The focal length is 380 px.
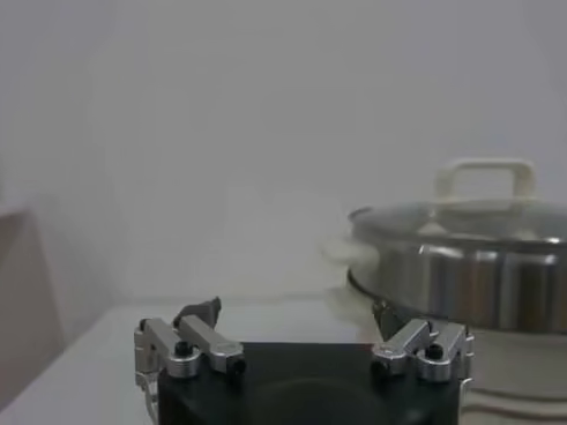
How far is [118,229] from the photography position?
76.0 centimetres

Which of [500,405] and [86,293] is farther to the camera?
[86,293]

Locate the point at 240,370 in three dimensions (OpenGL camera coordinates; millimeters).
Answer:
(-17, -63, -151)

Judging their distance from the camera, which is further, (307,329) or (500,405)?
(307,329)

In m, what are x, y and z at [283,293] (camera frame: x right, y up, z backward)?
(0.000, -0.169, -0.792)

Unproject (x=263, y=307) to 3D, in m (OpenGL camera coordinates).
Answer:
(-0.038, -0.185, -0.740)

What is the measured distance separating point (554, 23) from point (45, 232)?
1083mm

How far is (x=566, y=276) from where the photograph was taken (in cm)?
29.3

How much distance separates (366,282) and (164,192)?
0.50 metres

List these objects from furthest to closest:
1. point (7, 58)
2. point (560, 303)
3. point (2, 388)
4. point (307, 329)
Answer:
point (2, 388) → point (7, 58) → point (307, 329) → point (560, 303)

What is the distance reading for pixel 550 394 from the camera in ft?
1.01

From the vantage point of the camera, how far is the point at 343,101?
740 mm

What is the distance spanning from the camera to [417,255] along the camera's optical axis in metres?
0.33

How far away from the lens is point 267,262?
0.78 meters

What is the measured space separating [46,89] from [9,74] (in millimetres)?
72

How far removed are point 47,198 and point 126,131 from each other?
208 mm

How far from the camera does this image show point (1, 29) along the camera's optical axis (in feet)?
2.29

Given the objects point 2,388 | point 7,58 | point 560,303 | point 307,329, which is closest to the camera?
point 560,303

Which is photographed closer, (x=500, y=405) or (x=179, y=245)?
(x=500, y=405)

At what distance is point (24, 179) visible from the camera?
739mm

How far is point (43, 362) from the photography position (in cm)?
79.8

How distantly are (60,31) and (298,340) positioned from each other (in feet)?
2.30

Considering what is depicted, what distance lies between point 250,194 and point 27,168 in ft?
1.44
